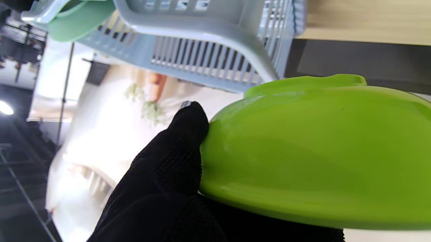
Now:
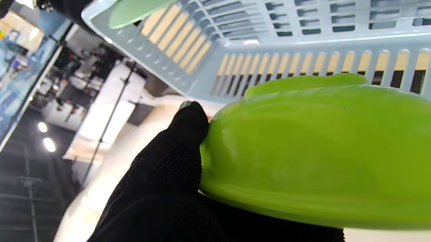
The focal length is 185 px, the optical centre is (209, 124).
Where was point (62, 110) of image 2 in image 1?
[5, 67]
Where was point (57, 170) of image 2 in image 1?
[23, 132]
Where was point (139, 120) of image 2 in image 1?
[98, 79]
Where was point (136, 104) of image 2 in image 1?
[91, 62]
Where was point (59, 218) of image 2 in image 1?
[43, 175]
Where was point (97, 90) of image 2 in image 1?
[43, 42]
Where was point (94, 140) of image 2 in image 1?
[56, 99]
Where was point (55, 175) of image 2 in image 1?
[24, 137]
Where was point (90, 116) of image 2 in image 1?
[44, 73]
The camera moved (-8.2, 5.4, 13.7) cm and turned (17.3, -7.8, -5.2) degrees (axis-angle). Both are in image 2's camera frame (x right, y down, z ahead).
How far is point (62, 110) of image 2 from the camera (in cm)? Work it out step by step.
Same point in image 1: (5, 67)
Lens distortion: too large to triangulate
Depth ≈ 347.4 cm
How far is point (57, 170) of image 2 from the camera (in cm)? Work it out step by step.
Same point in image 1: (23, 132)
Lens distortion: small
Corrected for the turn = (23, 132) rotated by (-17.3, 7.8, 5.2) degrees = (59, 171)
Disparity in x = 59 - 57 = 2 px, too small to triangulate
Depth ≈ 395.8 cm
